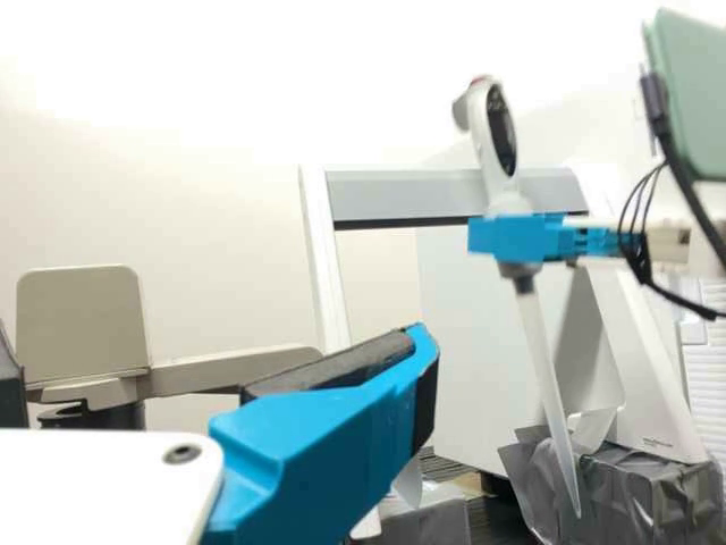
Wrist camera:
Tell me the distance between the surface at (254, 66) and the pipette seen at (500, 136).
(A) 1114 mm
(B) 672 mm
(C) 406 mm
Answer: B
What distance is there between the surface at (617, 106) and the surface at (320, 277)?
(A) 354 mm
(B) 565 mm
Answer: A
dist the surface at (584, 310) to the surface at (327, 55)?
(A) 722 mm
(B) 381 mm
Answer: A
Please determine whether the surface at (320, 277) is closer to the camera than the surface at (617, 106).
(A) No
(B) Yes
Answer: B
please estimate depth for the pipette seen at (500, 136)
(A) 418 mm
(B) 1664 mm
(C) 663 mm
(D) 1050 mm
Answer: A
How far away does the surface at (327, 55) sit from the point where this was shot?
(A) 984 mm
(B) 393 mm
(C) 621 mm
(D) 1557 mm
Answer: A
